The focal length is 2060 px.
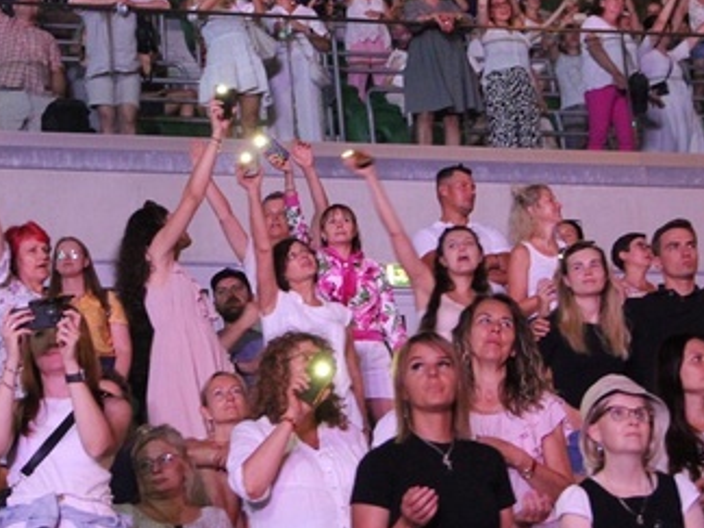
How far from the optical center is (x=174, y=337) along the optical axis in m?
8.93

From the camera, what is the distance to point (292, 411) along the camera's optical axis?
22.2 ft

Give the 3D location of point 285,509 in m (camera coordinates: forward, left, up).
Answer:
(6.73, 0.22, -0.80)

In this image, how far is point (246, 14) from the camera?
13079 mm

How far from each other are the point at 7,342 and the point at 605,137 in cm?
808

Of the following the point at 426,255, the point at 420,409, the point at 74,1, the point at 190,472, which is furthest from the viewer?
the point at 74,1

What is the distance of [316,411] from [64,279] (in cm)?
206

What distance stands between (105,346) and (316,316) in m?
0.89

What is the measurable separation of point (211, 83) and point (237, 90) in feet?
0.71

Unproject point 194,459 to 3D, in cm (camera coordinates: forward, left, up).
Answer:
(803, 61, -76)

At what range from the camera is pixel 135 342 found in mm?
9468

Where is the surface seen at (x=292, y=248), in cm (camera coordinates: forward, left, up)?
(864, 25, 6)

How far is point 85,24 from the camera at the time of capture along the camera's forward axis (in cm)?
1260

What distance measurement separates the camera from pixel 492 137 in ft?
44.5

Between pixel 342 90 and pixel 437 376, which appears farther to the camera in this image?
pixel 342 90

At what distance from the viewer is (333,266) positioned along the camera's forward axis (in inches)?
359

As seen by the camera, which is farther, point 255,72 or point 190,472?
point 255,72

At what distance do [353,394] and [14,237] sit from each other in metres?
1.66

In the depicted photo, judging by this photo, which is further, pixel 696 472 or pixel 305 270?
pixel 305 270

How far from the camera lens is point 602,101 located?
46.0 ft

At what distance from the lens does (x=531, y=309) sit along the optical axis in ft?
30.2

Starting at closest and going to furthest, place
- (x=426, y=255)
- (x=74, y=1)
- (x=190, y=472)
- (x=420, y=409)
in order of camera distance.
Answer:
(x=420, y=409) < (x=190, y=472) < (x=426, y=255) < (x=74, y=1)

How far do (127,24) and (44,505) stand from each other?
6.69 metres
